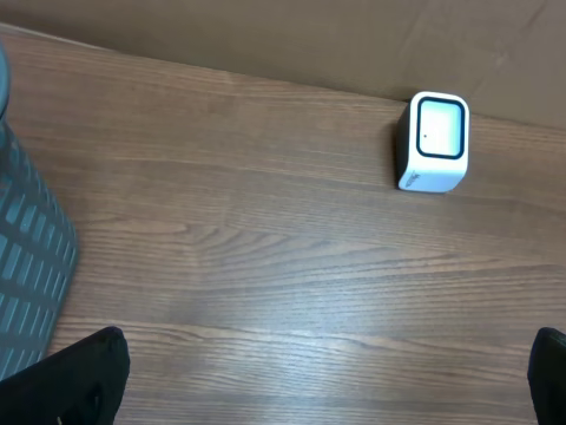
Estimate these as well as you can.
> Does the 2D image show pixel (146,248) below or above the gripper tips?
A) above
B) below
A
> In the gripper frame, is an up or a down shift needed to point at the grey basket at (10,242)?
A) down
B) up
A
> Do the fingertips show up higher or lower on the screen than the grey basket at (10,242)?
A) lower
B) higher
A
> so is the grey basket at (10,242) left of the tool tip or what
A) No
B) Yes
B
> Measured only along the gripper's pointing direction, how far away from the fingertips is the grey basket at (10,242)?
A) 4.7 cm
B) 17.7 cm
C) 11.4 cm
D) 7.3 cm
B
